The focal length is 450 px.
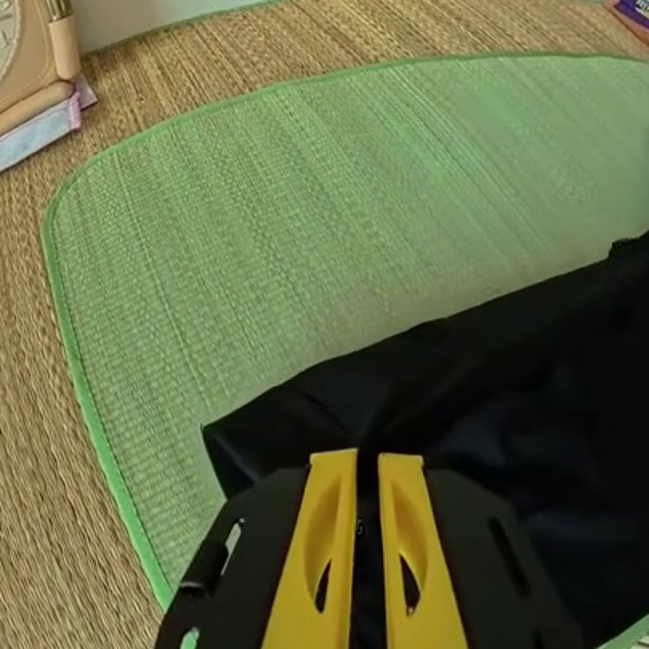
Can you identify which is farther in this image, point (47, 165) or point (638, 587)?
point (47, 165)

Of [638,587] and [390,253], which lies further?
[390,253]

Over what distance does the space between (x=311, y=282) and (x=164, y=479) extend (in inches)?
8.58

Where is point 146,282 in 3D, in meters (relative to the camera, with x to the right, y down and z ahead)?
(-0.171, -0.047, 0.431)

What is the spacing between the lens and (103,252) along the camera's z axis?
45.3cm

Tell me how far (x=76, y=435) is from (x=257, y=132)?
15.26 inches

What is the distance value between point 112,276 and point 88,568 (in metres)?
0.27

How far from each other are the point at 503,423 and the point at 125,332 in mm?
346

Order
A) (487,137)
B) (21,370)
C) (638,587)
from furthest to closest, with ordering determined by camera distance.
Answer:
1. (487,137)
2. (21,370)
3. (638,587)

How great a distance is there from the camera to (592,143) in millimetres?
564

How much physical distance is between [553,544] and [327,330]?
0.27m

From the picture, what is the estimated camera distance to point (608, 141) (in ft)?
1.88

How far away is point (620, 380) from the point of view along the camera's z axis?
1.236 feet

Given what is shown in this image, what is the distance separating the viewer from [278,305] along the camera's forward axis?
41.6 centimetres

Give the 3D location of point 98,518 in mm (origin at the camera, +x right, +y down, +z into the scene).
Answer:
(-193, 146, 324)

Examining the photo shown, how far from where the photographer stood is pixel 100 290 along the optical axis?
1.403ft

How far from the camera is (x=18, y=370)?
0.39 meters

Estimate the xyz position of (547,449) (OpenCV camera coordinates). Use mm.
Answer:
(188, 96, 338)

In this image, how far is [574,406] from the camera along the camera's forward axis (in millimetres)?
359

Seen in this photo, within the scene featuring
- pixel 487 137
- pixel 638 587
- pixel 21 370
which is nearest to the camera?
pixel 638 587

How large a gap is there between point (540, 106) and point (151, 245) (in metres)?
0.55

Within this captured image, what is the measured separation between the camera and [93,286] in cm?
43.1

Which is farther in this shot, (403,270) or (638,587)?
(403,270)
